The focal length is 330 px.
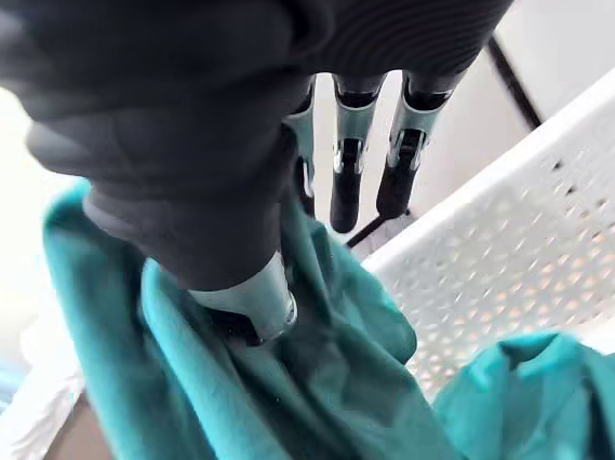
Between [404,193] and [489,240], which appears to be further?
[489,240]

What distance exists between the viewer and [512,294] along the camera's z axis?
0.687 feet

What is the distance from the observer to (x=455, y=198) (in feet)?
0.640

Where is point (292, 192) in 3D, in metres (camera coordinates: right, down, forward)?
(-0.004, -0.011, 0.095)

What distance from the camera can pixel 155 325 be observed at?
2.87 inches

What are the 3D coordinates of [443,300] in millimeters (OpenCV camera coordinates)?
(91, 47, 216)

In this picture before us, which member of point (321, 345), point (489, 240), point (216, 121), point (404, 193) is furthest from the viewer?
point (489, 240)

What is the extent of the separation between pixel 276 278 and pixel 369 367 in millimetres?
45

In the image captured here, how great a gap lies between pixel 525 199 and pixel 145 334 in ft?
0.656

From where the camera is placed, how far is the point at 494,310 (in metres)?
0.215

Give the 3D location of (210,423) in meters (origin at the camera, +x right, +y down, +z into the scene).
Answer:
(-0.021, 0.043, 0.070)

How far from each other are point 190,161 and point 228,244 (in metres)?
0.020

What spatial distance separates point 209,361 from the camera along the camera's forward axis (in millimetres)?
73

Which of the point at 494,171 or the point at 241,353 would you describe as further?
the point at 494,171

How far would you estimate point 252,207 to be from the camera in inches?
2.46

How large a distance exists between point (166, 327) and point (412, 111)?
0.106m

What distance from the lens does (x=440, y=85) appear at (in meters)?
0.099

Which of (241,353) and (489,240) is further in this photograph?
(489,240)

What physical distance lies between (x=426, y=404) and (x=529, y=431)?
0.117 m

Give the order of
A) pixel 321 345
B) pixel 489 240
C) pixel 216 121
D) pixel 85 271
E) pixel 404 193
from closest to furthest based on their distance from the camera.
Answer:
1. pixel 216 121
2. pixel 85 271
3. pixel 321 345
4. pixel 404 193
5. pixel 489 240

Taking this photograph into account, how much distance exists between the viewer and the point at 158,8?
1.52 inches

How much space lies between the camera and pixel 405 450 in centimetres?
9.0

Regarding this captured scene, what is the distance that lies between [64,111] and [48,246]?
0.128 ft
